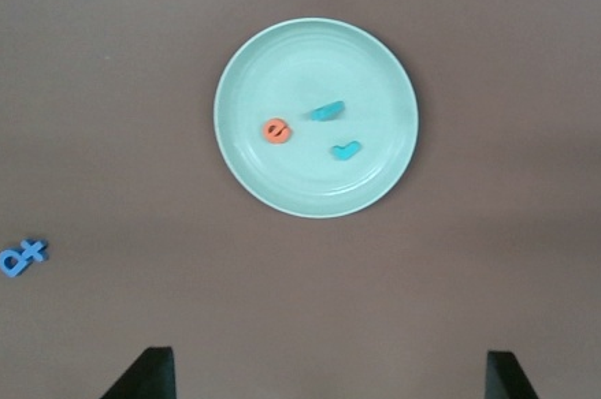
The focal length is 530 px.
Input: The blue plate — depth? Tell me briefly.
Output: That's 51.8 centimeters.
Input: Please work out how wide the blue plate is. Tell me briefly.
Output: Best guess: 19.7 centimeters.
